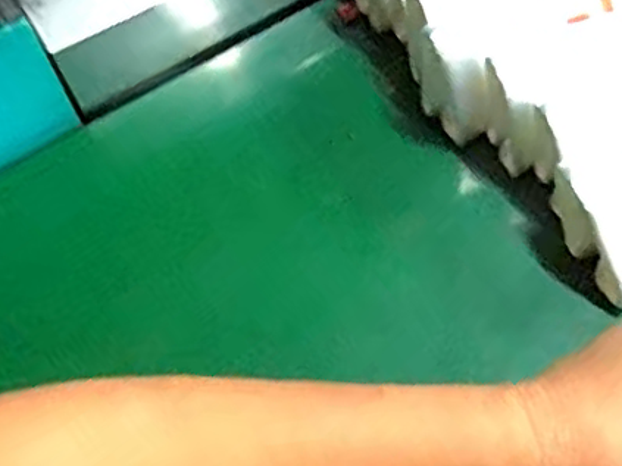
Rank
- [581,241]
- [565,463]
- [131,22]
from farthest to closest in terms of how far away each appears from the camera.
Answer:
[131,22] > [581,241] > [565,463]

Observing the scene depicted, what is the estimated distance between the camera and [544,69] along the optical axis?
40.6 cm

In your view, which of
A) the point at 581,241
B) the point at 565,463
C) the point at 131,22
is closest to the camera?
the point at 565,463

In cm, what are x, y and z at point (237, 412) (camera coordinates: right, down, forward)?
(-2.4, 6.0, 29.8)

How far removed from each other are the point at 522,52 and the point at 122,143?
0.24 m

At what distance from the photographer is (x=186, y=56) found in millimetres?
526

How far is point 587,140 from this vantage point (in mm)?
385

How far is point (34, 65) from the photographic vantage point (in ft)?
1.54

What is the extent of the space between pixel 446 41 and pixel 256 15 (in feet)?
0.52

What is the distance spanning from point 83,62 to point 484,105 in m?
0.23

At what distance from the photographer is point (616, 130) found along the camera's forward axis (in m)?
0.39

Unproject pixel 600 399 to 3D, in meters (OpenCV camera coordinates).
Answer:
(0.101, 0.058, 0.288)

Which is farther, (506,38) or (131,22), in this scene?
(131,22)

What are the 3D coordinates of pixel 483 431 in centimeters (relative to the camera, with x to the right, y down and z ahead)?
(6.0, 6.8, 29.2)

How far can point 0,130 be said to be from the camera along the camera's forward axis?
48.8 cm

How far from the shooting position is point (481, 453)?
290 millimetres

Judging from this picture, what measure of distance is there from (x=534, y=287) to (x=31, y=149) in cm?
30.4

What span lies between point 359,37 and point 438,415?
0.29 meters

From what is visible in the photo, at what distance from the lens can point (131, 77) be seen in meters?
0.51

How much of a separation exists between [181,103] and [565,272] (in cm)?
25.1

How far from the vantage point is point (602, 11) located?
419mm

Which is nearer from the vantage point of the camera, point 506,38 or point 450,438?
point 450,438
